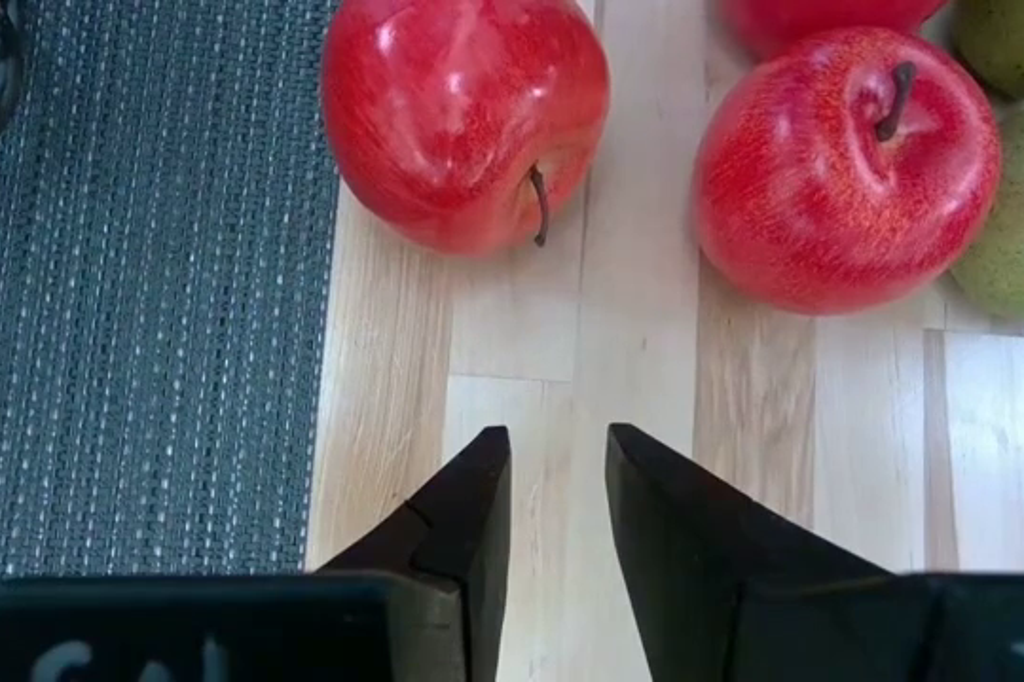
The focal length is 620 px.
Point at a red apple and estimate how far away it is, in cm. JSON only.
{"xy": [846, 177], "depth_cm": 15.8}
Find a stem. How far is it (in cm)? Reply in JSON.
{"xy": [905, 72], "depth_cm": 15.3}
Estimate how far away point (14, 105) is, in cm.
17.6
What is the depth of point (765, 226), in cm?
17.0
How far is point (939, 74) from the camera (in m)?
0.162
